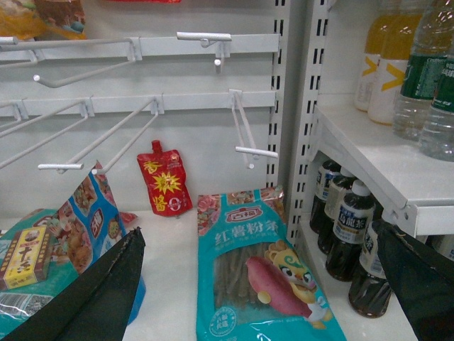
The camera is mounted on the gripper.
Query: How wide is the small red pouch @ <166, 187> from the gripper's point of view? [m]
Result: 0.090 m
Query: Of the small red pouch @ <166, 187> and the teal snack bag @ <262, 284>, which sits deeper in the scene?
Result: the small red pouch
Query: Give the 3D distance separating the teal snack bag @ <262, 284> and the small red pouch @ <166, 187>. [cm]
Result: 31.1 cm
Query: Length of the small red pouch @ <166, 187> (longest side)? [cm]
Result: 17.8 cm
